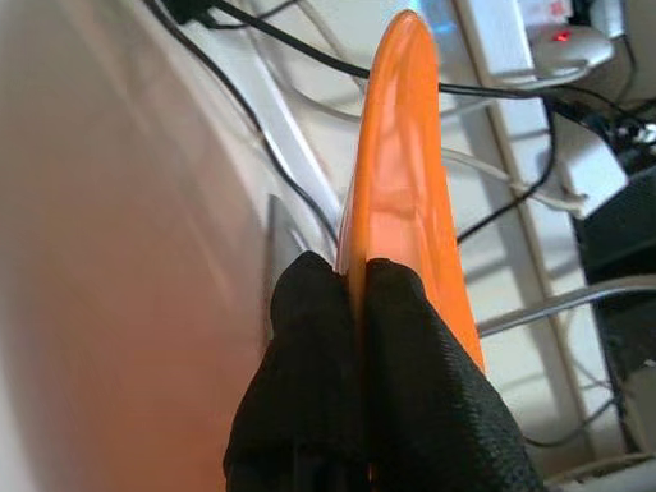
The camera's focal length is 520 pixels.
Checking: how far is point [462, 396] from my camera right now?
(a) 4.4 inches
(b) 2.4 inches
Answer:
b
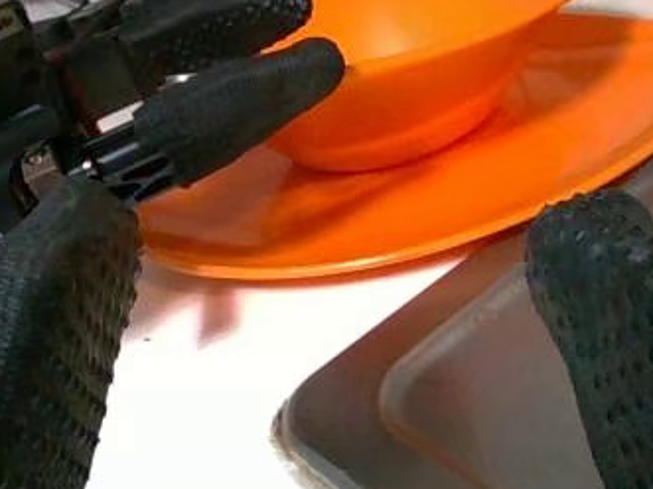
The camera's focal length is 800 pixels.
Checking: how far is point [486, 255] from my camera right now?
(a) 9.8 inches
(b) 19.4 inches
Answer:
a
